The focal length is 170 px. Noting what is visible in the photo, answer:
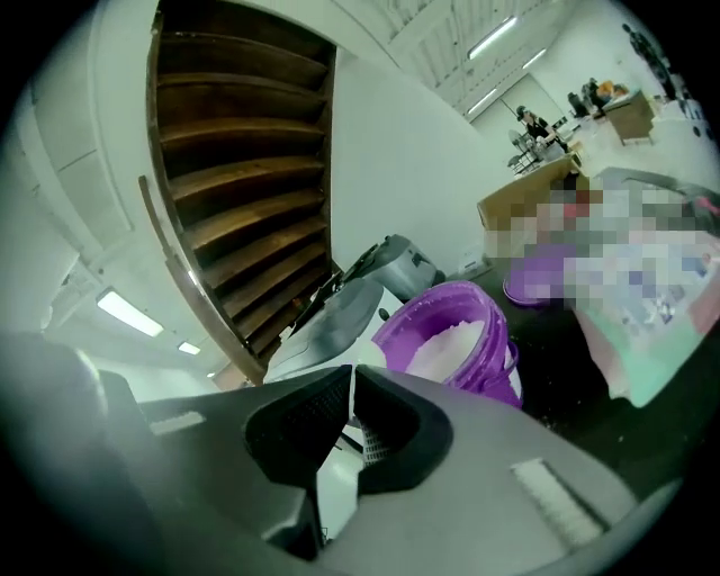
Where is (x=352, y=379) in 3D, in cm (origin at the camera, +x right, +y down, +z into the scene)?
(-0.4, 6.2, 10.1)

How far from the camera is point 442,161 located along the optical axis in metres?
0.959

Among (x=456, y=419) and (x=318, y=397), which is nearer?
(x=456, y=419)

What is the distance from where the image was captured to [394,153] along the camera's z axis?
1.077m

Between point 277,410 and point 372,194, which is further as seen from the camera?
point 372,194

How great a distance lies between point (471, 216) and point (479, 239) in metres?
0.185

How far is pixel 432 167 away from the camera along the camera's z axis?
1.013 m

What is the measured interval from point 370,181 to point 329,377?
1.498 m

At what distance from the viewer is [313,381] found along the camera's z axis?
0.078 metres

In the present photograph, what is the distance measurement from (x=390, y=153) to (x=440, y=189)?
1.502 feet

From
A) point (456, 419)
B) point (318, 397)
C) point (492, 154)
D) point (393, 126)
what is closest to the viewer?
point (456, 419)

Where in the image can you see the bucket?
[449,332]

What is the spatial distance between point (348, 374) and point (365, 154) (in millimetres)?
1526

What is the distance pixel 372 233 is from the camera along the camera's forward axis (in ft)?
5.105

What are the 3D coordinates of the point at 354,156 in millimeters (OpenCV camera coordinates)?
(-28, -1037, 1212)

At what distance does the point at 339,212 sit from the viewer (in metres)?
1.598

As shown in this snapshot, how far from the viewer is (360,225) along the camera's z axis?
1.574 metres

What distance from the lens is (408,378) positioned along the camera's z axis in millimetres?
87
